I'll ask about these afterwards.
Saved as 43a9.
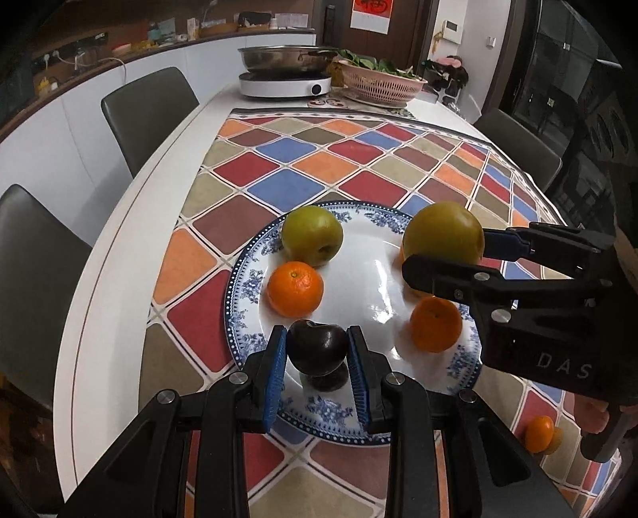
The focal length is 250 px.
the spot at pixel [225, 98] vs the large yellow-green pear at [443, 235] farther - The spot at pixel [225, 98]
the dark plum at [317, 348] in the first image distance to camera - 10 centimeters
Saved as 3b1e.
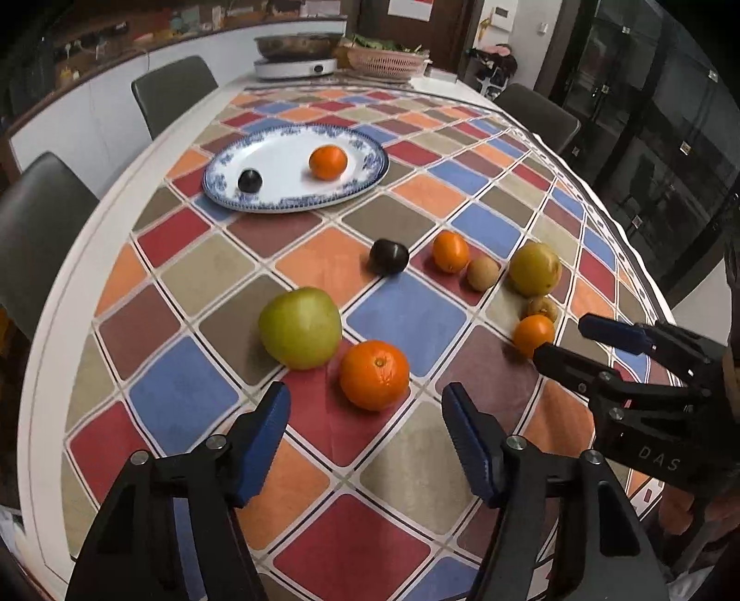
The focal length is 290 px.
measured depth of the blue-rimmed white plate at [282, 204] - 23 centimeters
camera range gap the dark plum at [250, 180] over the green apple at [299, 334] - 10 centimeters
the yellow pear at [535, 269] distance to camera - 20 centimeters
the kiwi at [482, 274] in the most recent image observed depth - 21 centimeters
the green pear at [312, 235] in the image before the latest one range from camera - 17 centimeters
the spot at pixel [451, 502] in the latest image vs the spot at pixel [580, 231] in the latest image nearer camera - The spot at pixel [451, 502] in the latest image
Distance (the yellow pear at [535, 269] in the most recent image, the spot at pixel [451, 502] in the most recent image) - 18 centimeters
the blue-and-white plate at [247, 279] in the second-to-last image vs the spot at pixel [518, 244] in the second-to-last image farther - The blue-and-white plate at [247, 279] in the second-to-last image
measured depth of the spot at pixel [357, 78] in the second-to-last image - 45 centimeters
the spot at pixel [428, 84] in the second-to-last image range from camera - 144 centimeters
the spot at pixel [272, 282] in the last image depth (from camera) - 20 centimeters
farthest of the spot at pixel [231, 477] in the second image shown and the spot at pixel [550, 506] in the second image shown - The spot at pixel [550, 506] in the second image shown
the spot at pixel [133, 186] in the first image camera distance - 27 centimeters
